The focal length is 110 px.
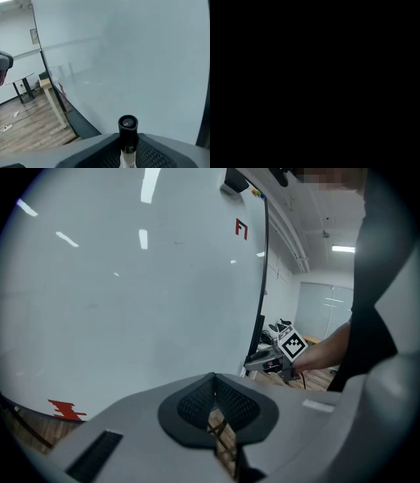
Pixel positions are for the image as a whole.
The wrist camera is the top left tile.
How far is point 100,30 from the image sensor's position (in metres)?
0.132

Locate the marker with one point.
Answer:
[127, 129]

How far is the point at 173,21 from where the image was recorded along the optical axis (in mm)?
60

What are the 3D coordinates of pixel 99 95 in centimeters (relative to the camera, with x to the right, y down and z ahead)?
(-1.1, 2.1, 21.1)

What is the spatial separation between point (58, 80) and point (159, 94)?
0.605 m

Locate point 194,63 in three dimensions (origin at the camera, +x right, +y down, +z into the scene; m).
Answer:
(0.059, -0.014, 0.058)

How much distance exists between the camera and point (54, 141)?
59.57 inches

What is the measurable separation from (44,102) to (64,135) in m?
1.601

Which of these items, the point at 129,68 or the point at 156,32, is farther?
the point at 129,68

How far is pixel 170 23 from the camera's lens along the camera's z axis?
2.46 inches

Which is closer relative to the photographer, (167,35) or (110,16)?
(167,35)

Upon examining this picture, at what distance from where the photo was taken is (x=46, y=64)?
0.942 m

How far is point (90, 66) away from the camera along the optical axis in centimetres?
19.3

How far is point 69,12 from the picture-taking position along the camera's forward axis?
195mm

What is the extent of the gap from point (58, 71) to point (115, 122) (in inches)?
15.32

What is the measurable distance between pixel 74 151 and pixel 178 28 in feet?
0.362

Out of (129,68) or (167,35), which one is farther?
(129,68)

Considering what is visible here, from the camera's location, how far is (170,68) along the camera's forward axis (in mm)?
76
